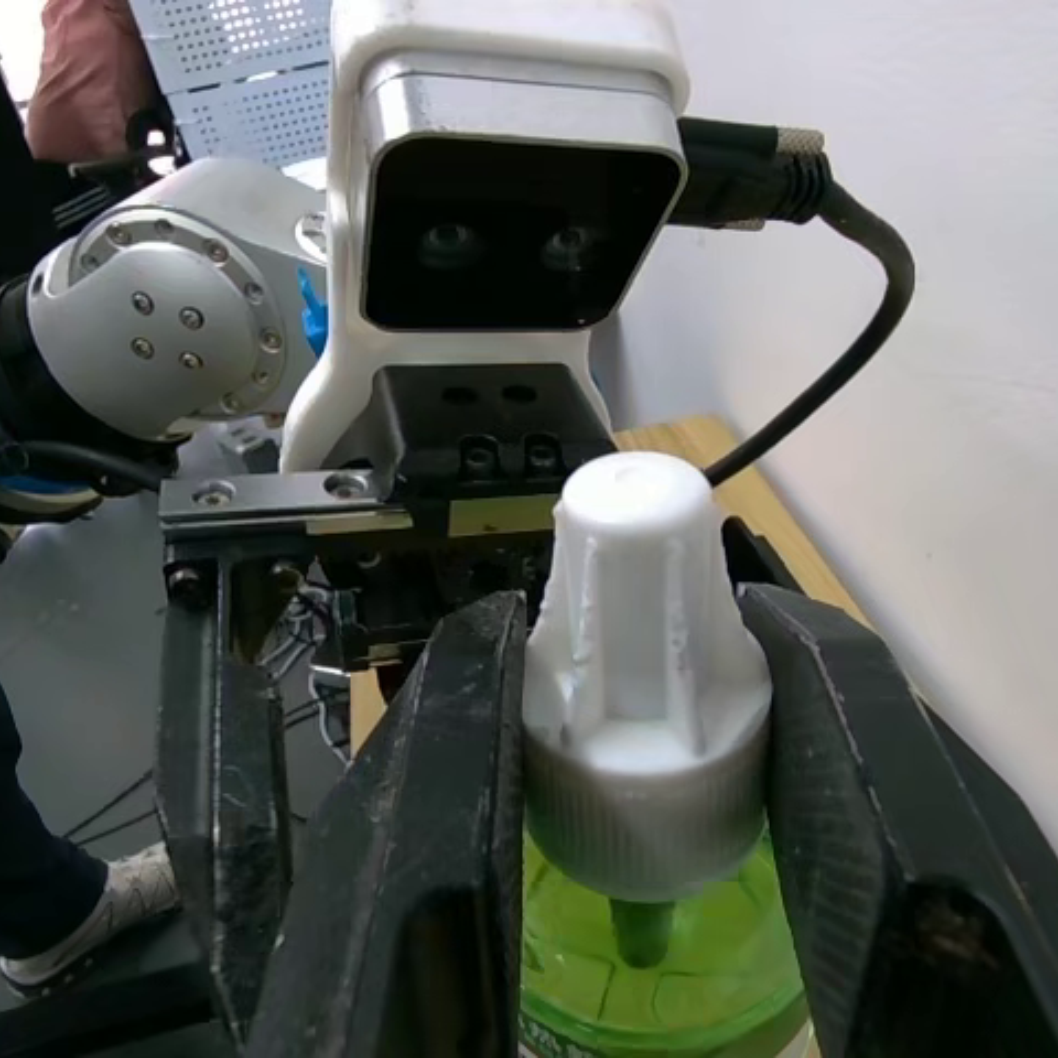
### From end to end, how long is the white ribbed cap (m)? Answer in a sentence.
I'd put the white ribbed cap at 0.042 metres.

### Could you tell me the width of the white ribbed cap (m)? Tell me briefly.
The white ribbed cap: about 0.024 metres.

